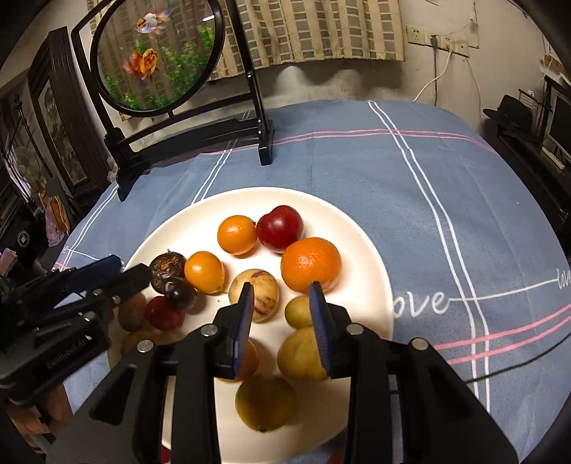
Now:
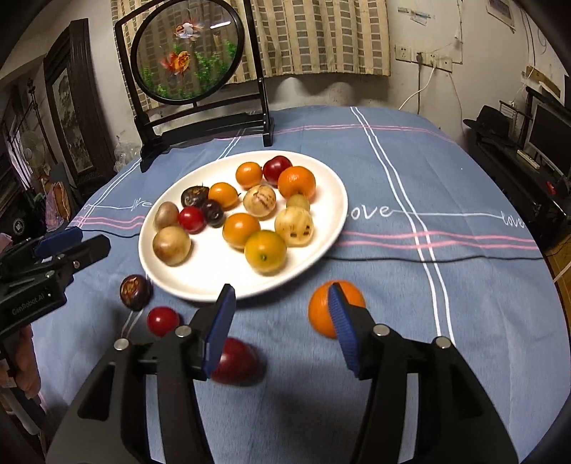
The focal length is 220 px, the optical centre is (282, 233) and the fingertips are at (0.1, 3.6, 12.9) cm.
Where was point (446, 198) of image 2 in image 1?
[508, 262]
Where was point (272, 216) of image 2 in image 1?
[272, 319]
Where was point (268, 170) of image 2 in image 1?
[264, 233]
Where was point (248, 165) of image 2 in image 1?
[235, 221]
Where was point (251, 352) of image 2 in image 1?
out of view
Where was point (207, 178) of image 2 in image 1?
[184, 232]
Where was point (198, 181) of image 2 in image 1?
[173, 237]
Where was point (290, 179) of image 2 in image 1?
[301, 265]
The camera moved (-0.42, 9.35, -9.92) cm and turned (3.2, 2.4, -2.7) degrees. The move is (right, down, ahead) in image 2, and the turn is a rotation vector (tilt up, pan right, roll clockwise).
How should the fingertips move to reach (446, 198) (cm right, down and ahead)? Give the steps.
Same point in image 1: (508, 262)
Lens distortion: too large to triangulate
Depth by eye ~ 23.5 cm
Right of the camera ~ 22.2 cm
Down from the camera ~ -4.7 cm
From the fingertips = (right, down, depth) - fingertips = (22.2, -4.7, 23.5) - (0.1, 3.6, 12.9) = (22.1, -8.3, 10.6) cm
Would the fingertips close on that exact spot? no
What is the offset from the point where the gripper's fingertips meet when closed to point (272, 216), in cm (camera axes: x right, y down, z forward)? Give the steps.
Same point in image 1: (272, 319)
Lens distortion: small
With the camera's turn undone = (272, 319) rotated by (-3.2, -2.4, 2.7) degrees = (258, 333)
Shift in y = 333 - 216 = 117 px
Pixels from centre = 333 - 233 = 100 px
Depth = (focal length * move down - pixels from centre * move ahead) / shift = (220 * 9.35 - 100 * (-9.92)) / 117 = (2057 - (-992)) / 117 = 3049 / 117 = 26.1 cm
Right of the camera = (x - centre x) * depth / focal length = (272 - 282) * 26.1 / 220 = -1.2 cm
Down from the camera = (y - centre y) * depth / focal length = (216 - 233) * 26.1 / 220 = -2.0 cm
From the fingertips = (right, down, depth) - fingertips = (-1.2, -2.0, 26.1) - (0.1, 3.6, 12.9) = (-1.3, -5.6, 13.2) cm
Would the fingertips close on that exact spot? no
